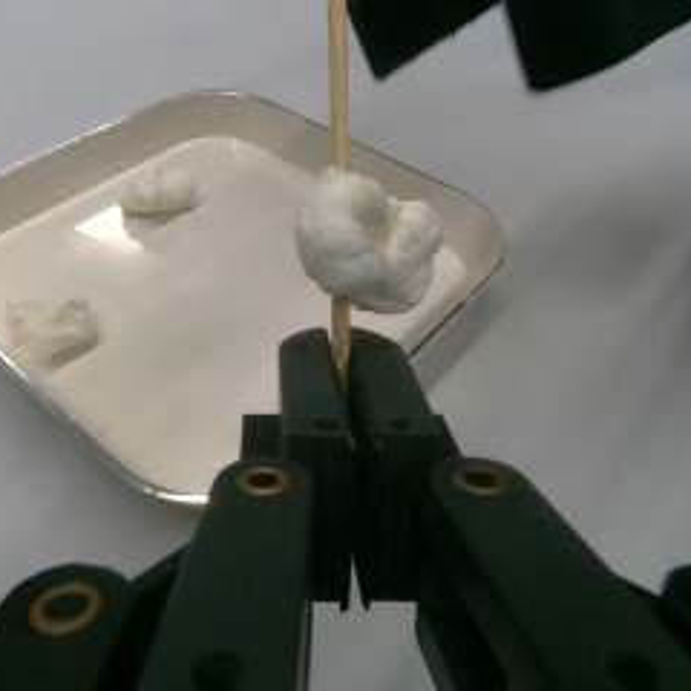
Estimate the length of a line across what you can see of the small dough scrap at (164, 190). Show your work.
True span ≈ 2.6 cm
Opposite edges: (125, 190), (197, 190)
Span in pixels = 197 - 125 = 72 px
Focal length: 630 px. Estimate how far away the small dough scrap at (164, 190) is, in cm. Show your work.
Depth = focal length · true span / span in pixels = 630 · 2.6 / 72 = 22.8 cm
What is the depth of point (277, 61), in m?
0.33
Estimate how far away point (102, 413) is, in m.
0.17
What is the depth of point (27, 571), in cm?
14.2
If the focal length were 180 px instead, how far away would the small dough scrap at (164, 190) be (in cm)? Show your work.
Depth = focal length · true span / span in pixels = 180 · 2.6 / 72 = 6.5 cm
